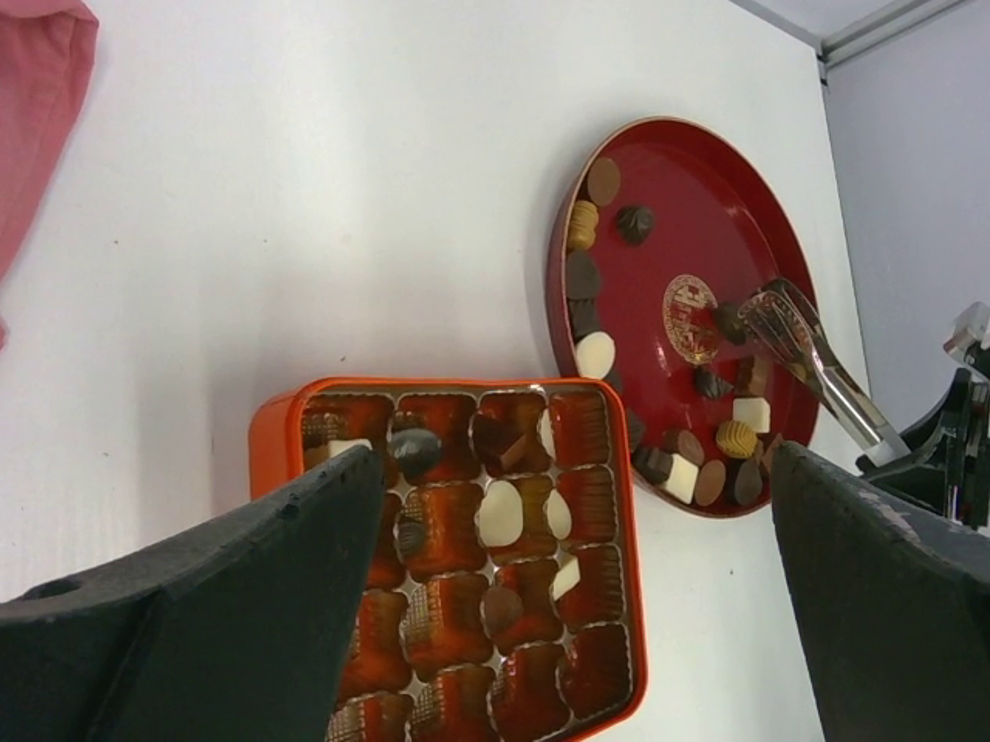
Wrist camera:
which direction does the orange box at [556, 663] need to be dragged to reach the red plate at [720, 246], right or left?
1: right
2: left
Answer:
1
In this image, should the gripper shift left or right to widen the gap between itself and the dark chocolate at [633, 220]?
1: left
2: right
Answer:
1
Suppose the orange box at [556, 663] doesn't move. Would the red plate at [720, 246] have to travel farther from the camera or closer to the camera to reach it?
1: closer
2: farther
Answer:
1
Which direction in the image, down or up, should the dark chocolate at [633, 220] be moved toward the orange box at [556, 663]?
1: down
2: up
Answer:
1
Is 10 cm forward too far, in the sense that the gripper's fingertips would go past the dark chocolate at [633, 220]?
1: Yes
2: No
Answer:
2
